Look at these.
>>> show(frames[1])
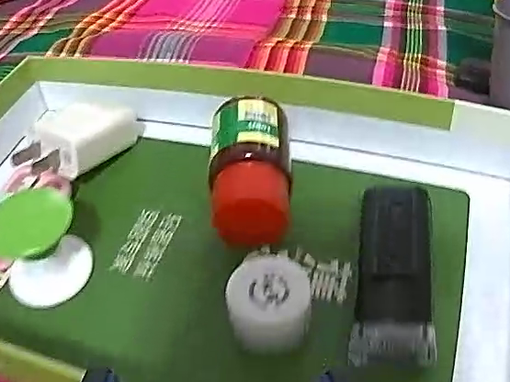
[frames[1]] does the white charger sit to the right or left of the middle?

left

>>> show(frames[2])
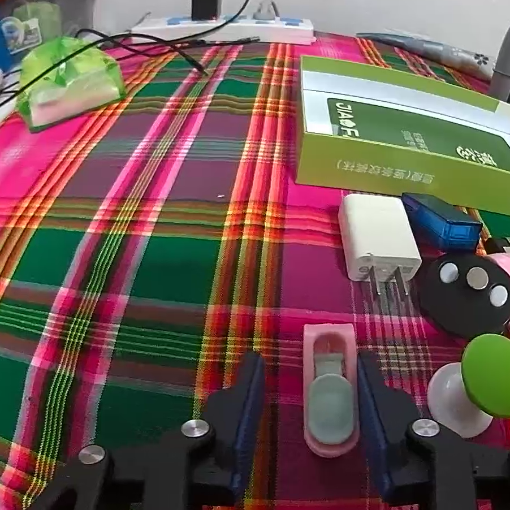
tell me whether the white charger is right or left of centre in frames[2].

right

